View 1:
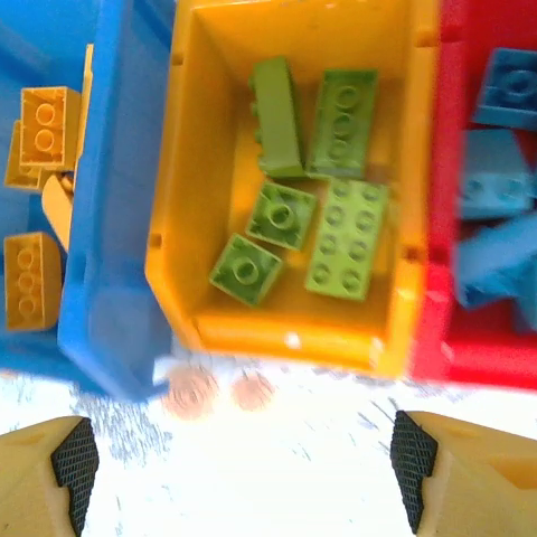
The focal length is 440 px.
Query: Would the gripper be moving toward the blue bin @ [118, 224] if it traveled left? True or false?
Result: True.
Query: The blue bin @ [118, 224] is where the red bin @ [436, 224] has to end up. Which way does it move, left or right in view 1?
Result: Left.
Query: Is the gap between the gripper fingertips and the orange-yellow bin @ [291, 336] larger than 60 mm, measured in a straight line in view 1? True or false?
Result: True.
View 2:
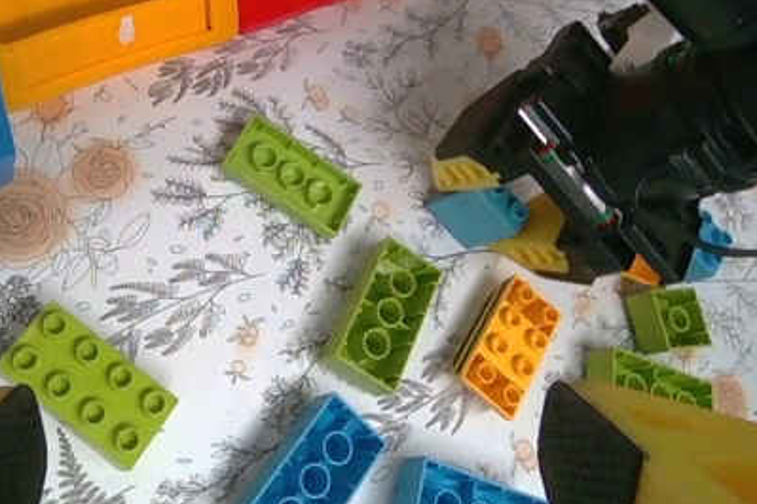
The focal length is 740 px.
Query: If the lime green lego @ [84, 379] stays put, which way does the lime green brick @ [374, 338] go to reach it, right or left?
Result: Left.
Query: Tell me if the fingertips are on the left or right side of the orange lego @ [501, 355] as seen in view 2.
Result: Left.
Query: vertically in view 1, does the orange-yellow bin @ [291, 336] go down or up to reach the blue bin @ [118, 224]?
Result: Up.
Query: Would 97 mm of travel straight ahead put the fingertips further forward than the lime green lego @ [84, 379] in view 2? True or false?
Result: False.
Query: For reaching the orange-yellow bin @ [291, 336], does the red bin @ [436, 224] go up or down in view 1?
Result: Down.
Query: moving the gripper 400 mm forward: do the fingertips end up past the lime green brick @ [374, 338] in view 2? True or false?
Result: True.
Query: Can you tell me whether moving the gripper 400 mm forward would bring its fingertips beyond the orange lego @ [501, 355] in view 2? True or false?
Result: True.
